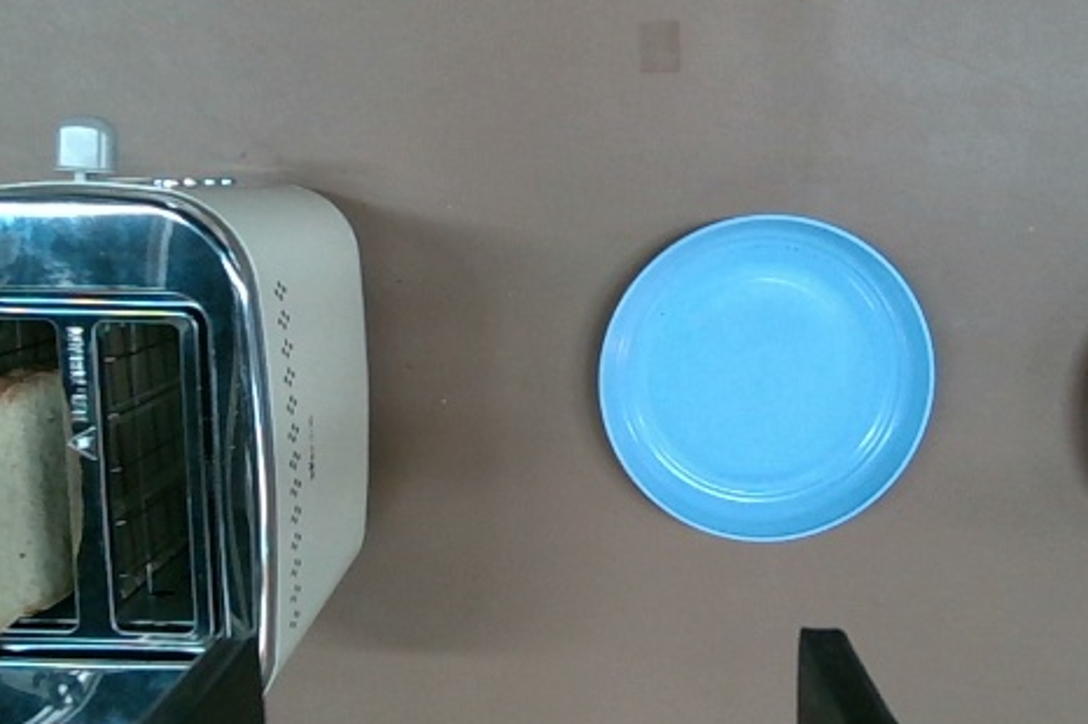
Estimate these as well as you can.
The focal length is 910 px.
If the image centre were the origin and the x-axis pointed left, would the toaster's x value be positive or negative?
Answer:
positive
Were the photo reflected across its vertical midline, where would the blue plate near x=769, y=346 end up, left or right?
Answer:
left
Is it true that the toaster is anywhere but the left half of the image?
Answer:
no
